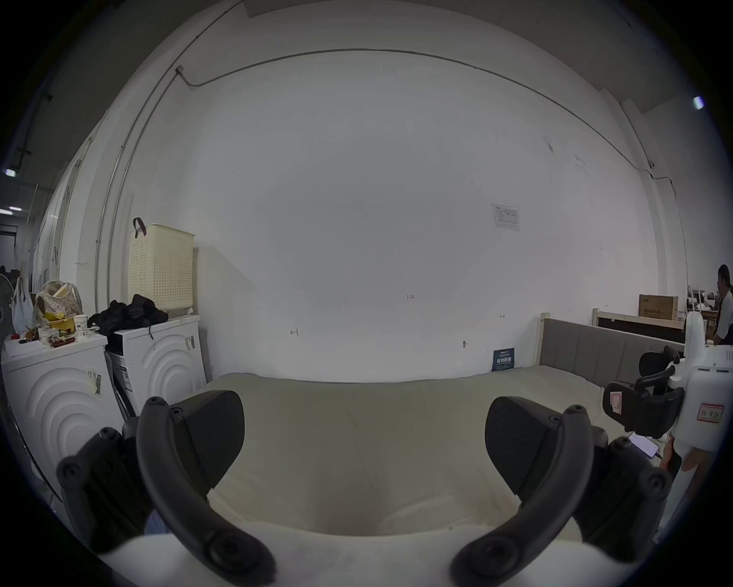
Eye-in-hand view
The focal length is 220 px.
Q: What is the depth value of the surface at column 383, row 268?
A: 114.5 centimeters
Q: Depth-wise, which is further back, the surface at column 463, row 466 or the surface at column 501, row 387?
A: The surface at column 501, row 387
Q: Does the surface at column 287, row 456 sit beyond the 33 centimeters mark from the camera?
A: Yes
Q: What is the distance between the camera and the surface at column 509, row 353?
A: 116.7 centimeters
